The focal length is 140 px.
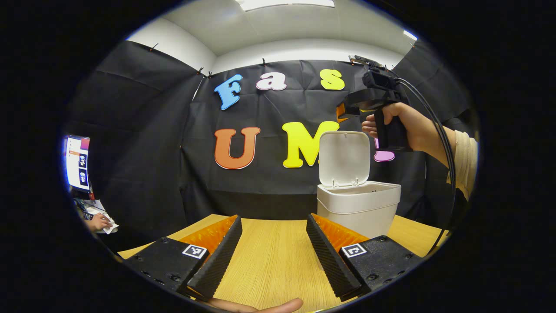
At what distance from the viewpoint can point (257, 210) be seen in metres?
0.725

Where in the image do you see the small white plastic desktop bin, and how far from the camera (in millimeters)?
(358, 208), 214 millimeters

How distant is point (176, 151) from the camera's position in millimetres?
688

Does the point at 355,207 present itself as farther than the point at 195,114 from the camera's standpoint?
No

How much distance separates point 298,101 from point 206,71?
0.859 metres

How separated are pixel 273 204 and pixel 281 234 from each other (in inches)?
8.52

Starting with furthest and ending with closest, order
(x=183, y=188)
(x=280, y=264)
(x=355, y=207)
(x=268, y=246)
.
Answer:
(x=183, y=188)
(x=268, y=246)
(x=280, y=264)
(x=355, y=207)

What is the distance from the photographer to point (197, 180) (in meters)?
0.739

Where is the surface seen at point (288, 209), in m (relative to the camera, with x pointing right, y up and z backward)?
(0.068, -0.307, -0.705)

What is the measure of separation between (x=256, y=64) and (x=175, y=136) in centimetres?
87.1

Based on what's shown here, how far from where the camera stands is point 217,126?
797 millimetres

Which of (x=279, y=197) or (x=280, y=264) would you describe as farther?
(x=279, y=197)

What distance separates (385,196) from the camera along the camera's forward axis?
210 mm

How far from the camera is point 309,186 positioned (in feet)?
2.339

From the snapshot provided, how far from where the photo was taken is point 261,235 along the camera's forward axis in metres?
0.510

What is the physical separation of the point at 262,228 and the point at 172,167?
2.108ft

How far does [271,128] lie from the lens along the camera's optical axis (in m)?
0.797

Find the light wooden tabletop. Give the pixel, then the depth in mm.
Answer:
[269,261], 325 mm

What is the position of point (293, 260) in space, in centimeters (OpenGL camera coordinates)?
(5.5, -36.4, -32.8)
